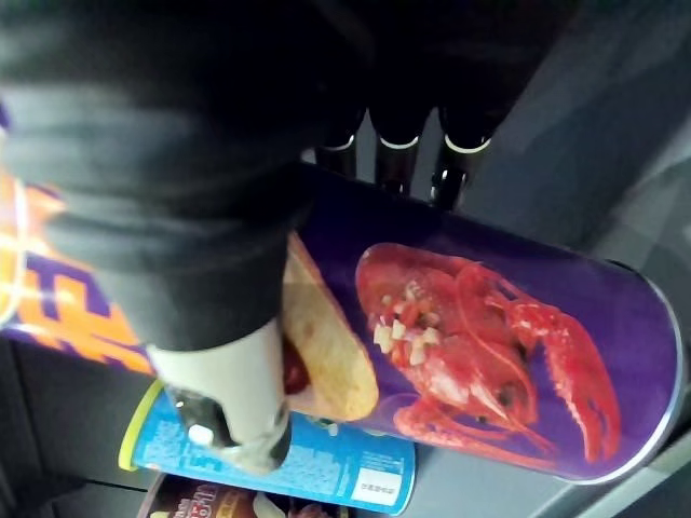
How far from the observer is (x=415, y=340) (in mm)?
90

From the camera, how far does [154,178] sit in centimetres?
4.3

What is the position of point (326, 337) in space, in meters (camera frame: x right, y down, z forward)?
(-0.003, 0.018, 0.091)

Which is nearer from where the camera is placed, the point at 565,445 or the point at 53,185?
the point at 53,185

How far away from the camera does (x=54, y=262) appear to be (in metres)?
0.078

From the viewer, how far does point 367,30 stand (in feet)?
0.200

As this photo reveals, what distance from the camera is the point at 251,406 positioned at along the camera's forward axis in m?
0.072

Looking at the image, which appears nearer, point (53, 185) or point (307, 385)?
point (53, 185)

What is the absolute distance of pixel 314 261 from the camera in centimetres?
8.8

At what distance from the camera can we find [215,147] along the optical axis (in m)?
0.044

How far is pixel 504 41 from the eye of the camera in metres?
0.065

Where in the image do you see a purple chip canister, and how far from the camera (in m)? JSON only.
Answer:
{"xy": [487, 344], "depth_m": 0.091}

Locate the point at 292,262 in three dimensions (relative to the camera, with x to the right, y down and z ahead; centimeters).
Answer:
(-1.2, -0.3, 8.7)

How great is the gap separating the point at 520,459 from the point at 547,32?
111 millimetres

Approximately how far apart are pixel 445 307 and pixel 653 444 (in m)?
0.074

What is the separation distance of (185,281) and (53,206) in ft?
0.162

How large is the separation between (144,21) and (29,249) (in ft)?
0.231
